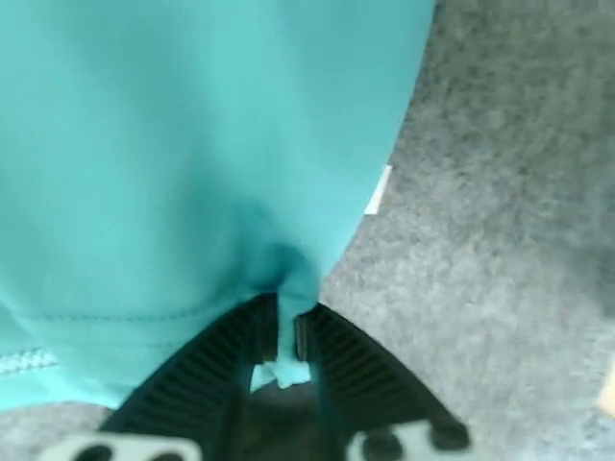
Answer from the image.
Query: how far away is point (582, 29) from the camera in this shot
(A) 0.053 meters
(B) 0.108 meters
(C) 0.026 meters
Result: B
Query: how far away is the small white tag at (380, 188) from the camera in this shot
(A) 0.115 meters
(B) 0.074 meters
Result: A
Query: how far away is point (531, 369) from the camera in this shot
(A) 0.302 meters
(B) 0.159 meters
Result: B
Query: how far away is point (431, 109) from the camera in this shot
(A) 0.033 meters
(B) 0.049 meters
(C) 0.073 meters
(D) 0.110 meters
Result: D
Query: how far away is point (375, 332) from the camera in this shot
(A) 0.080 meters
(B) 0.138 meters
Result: B
